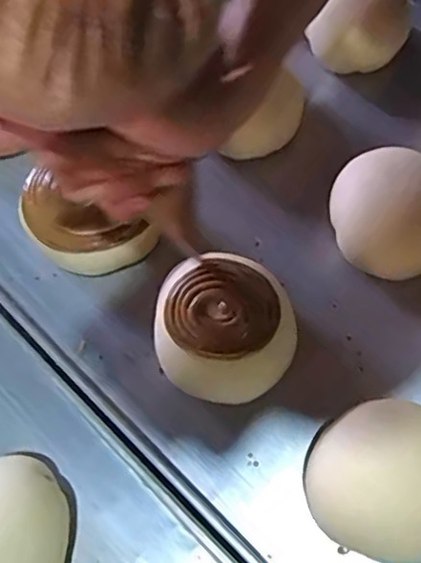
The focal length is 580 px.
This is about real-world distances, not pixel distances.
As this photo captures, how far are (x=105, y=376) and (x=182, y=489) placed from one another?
0.293 feet

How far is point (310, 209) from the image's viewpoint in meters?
0.469

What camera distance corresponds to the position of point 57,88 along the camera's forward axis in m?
0.194

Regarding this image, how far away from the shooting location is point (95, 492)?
36.3 cm

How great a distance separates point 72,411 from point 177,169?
19.2 cm

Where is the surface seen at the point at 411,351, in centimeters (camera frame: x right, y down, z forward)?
(14.2, 4.9, 39.7)

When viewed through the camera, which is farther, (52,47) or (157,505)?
(157,505)

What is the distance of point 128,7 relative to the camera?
0.179 m

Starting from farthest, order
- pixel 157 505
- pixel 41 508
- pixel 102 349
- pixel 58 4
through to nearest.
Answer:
1. pixel 102 349
2. pixel 157 505
3. pixel 41 508
4. pixel 58 4

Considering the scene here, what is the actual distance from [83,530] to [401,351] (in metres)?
0.238

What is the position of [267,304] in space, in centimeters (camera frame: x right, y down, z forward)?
(3.6, 1.4, 35.9)

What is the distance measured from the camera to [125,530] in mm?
356

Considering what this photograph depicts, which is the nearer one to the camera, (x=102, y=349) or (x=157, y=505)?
(x=157, y=505)

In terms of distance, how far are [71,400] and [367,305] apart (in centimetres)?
21.8

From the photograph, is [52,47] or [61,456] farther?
[61,456]

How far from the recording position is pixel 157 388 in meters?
0.391

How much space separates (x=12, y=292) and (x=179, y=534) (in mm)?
200

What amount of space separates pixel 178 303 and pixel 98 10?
0.674 feet

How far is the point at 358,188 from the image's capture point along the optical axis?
0.411 metres

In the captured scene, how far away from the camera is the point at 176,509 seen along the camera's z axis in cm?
36.1

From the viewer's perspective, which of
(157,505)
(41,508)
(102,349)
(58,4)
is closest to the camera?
(58,4)

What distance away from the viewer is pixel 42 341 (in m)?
0.406

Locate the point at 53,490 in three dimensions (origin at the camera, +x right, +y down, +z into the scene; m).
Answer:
(-0.089, 0.120, 0.339)
